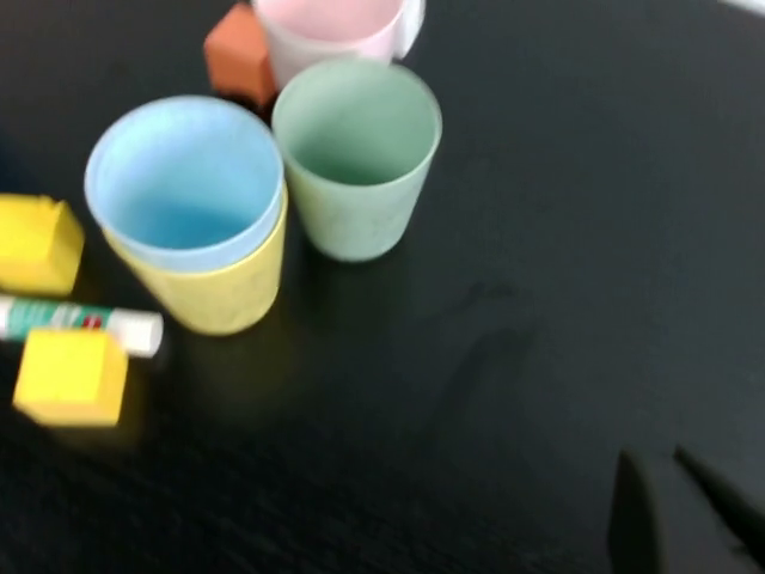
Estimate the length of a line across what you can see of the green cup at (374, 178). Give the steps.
Physical size ≈ 10.3 cm
Edges: (337, 60), (395, 245)
Size in pixels = √((395 − 337)² + (245 − 60)²) = 194 px
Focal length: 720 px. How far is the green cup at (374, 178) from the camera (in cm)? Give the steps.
Depth = focal length × physical size / size in pixels = 720 × 10.3 / 194 = 38.2 cm
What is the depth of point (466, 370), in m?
0.380
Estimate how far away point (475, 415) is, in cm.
37.0
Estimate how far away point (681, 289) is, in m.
0.412
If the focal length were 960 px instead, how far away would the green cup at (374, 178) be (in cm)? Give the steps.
Depth = focal length × physical size / size in pixels = 960 × 10.3 / 194 = 51.0 cm
